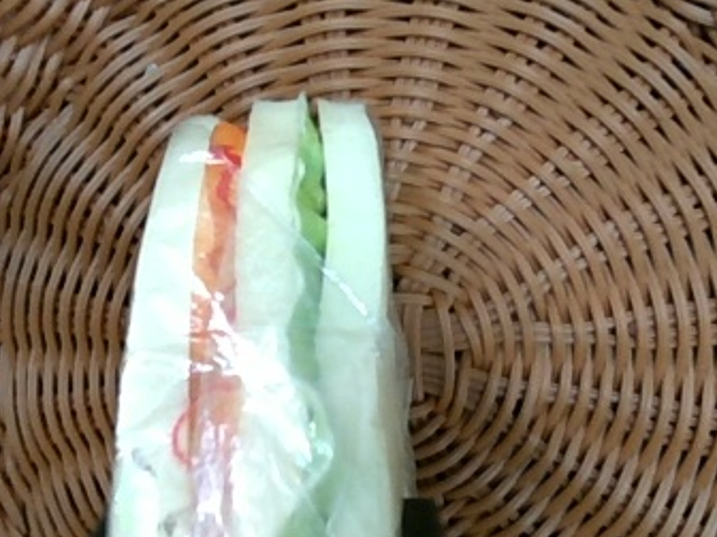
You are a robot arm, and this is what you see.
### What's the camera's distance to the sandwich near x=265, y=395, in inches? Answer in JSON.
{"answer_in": 5.5}

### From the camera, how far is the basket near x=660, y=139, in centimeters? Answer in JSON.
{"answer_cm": 20.0}

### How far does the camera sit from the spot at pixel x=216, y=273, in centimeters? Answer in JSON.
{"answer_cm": 14.9}

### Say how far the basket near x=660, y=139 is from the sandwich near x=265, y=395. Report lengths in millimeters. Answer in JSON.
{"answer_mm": 119}

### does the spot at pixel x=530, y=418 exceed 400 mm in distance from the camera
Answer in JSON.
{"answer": false}

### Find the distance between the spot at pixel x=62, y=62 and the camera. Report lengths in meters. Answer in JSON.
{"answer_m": 0.206}

